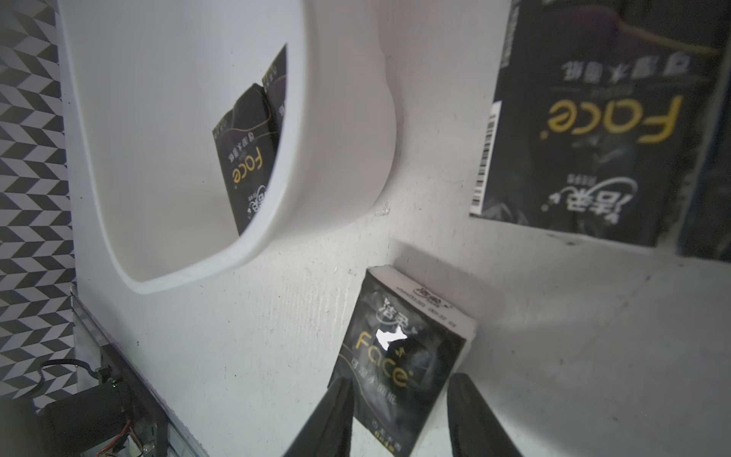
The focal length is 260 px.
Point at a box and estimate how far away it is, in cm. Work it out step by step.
Location: (409, 337)
Edges: (345, 334), (442, 388)
Size in the image = √((442 - 345)² + (388 - 334)²) = 111 px
True size ≈ 4.1 cm
Depth = focal length × true size / size in the image = 260 × 4.1 / 111 = 9.6 cm
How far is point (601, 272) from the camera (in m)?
0.08
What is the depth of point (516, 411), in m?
0.10
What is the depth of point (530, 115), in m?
0.07
